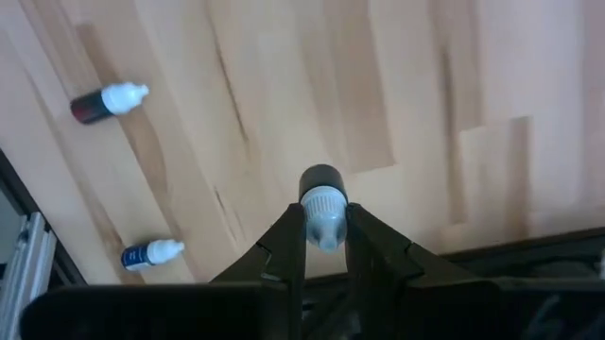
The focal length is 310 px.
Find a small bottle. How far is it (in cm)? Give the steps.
Pixel: (112, 100)
Edges: (72, 112), (148, 90)
Span in the image = sqrt((148 - 72)^2 + (112 - 90)^2) = 79 px
True span ≈ 4.9 cm
Depth = focal length * true span / span in the image = 310 * 4.9 / 79 = 19.2 cm
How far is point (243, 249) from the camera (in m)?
0.246
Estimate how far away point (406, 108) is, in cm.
19.8
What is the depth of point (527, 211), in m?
0.219
